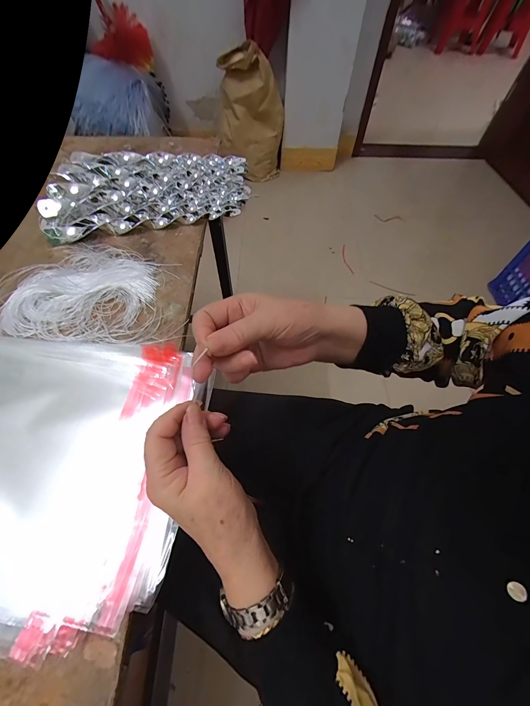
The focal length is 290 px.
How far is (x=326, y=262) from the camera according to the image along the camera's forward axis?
1.453 meters

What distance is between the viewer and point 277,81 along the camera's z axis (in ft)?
4.765

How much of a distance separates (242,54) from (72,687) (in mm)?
1944

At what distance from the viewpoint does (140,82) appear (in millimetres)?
1347

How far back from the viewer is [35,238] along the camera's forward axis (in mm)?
450

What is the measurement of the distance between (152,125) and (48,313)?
153.1 cm

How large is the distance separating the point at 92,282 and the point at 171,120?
5.984 feet

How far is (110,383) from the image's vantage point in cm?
31.5

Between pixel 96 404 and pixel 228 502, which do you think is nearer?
pixel 228 502

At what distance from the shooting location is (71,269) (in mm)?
415

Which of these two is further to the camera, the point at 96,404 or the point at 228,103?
the point at 228,103

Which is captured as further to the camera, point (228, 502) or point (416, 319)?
point (416, 319)

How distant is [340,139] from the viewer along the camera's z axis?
6.050ft

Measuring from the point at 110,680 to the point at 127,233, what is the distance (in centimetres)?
50.2

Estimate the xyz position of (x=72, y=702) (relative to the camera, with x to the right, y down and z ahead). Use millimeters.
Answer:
(-137, 250, 207)

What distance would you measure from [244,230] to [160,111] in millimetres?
745

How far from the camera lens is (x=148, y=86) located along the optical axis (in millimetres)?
1396

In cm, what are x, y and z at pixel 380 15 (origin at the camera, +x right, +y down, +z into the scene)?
(44.7, -130.2, 111.8)

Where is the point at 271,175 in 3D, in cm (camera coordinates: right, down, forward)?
(3.9, -110.4, 180.2)

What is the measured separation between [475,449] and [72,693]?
415mm

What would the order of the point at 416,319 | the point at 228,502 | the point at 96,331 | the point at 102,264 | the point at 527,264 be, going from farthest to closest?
1. the point at 527,264
2. the point at 102,264
3. the point at 96,331
4. the point at 416,319
5. the point at 228,502

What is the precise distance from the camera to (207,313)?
0.243 meters

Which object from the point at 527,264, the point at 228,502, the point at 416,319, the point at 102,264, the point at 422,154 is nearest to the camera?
the point at 228,502
